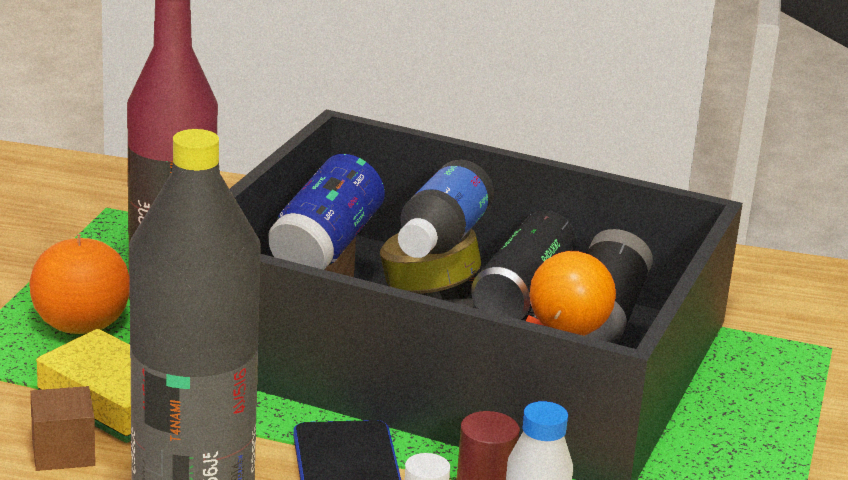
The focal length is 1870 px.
Query: I'm trying to figure out if the bottle located at (x=194, y=325) or the jar located at (x=327, y=212) is closer to the camera. Which?
Options: the jar | the bottle
Result: the bottle
Query: Please determine whether the spot at (x=212, y=43) is closer to the camera than the can located at (x=521, y=263).
Options: Yes | No
Result: No
Query: What's the camera's distance to the spot at (x=94, y=320)?
Options: 2.51 m | 0.60 m | 0.97 m | 1.56 m
Result: 1.56 m
Query: How far is the spot at (x=212, y=43) from the jar located at (x=327, y=212)?
Options: 0.25 m | 1.20 m | 0.55 m
Result: 1.20 m
Query: Is the spot at (x=270, y=310) nearer than 1 m to the camera or not?
Options: Yes | No
Result: No
Query: Distance between the spot at (x=79, y=187) and the can located at (x=521, y=263) please
Options: 0.34 m | 1.12 m | 0.51 m | 0.75 m
Result: 0.51 m
